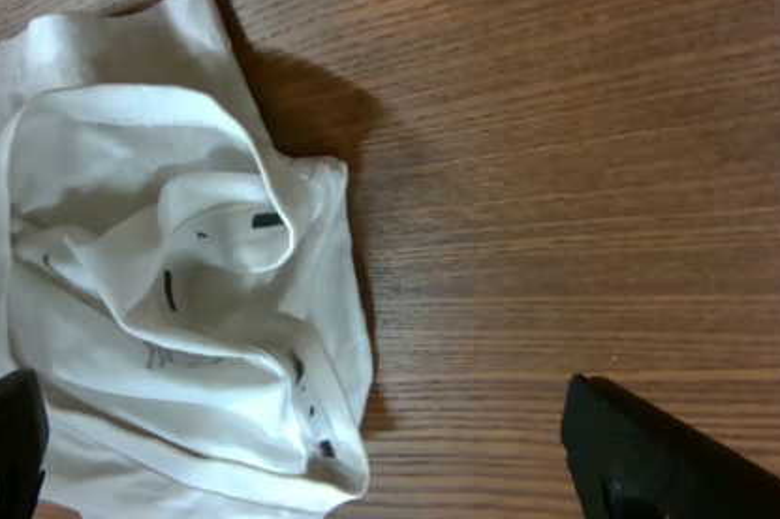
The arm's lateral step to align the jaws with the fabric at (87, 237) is 7 cm to the left.
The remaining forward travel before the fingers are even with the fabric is 8 cm.
